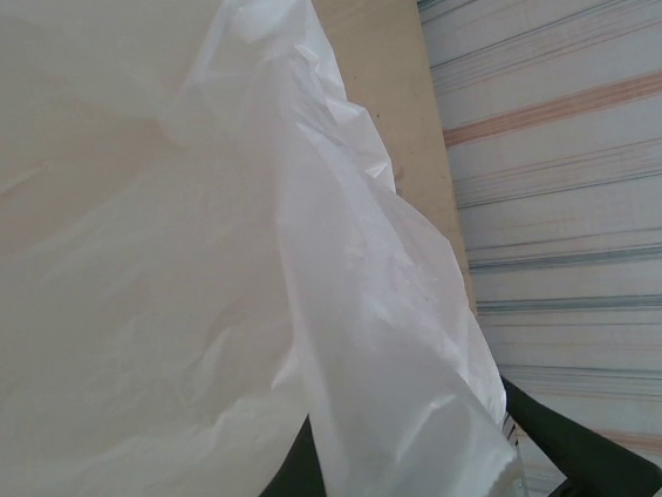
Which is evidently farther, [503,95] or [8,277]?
[503,95]

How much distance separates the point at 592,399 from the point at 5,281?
79.5cm

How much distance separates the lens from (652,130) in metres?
0.60

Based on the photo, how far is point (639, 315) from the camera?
65.7 centimetres

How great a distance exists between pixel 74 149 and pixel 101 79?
1.90 inches

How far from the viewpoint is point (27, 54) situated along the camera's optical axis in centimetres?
25.3

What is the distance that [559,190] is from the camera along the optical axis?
67.9 cm

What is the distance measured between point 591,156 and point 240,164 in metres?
0.55

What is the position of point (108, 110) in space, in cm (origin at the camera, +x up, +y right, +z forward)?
(8.6, -13.9, 28.5)

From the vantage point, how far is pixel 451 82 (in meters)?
0.73

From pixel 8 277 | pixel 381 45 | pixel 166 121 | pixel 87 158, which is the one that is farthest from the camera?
pixel 381 45

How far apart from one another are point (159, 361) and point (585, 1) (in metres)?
0.69

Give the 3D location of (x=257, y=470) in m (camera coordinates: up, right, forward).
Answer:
(-0.151, -0.050, 0.313)

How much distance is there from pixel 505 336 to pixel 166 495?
644mm

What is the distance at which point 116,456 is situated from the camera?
10.47 inches

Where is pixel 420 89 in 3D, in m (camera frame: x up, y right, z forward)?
(0.228, 0.128, 0.650)

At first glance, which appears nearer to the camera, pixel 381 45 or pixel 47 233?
pixel 47 233

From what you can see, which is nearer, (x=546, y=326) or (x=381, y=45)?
(x=381, y=45)

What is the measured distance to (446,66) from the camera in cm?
73.1

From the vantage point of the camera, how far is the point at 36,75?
25.7cm

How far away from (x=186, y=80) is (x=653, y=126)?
60.5 cm

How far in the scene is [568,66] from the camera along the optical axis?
634 millimetres

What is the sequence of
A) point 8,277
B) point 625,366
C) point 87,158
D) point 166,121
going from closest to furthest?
point 8,277 → point 87,158 → point 166,121 → point 625,366
